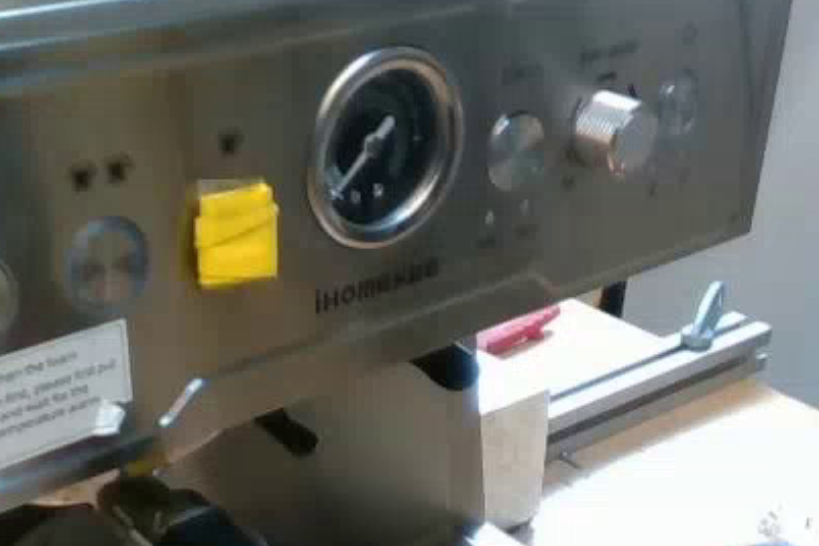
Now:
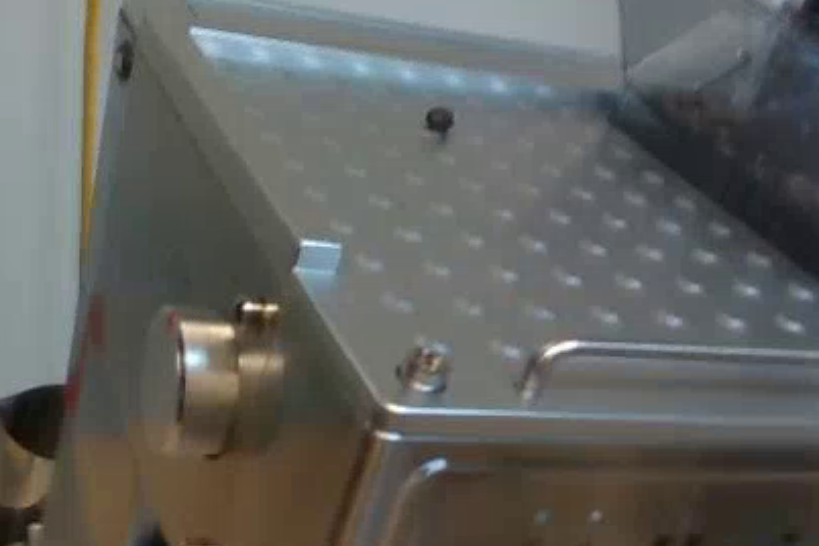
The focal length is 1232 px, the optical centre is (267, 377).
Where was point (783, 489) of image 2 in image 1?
[193, 80]
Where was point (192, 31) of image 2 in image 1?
out of view
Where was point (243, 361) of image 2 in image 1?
out of view
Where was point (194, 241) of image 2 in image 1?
out of view
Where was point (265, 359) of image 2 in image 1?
out of view
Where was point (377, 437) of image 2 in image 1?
out of view
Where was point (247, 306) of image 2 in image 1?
out of view
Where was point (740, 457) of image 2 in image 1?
[118, 49]
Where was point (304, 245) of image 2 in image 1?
out of view
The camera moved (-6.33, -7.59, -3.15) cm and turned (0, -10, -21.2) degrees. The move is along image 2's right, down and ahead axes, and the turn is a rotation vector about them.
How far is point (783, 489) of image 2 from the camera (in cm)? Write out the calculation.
Same point in image 1: (193, 80)
Lens distortion: small
Without the rotation = (193, 80) rotated by (0, 10, 21.2) degrees = (518, 109)
Disparity in y = 109 - 489 = -380 px
Pixels from centre = 109 - 377 = -268 px
Depth = (focal length * move down - pixels from centre * move ahead) / disparity = (1232 * (-7.59) - (-268) * (-3.15)) / (-380) = (-9350.88 - 844.2) / (-380) = -10195.08 / (-380) = 26.8 cm
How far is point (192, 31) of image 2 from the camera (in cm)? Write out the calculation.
Same point in image 1: out of view, so can't triangulate
Depth: about 39.2 cm
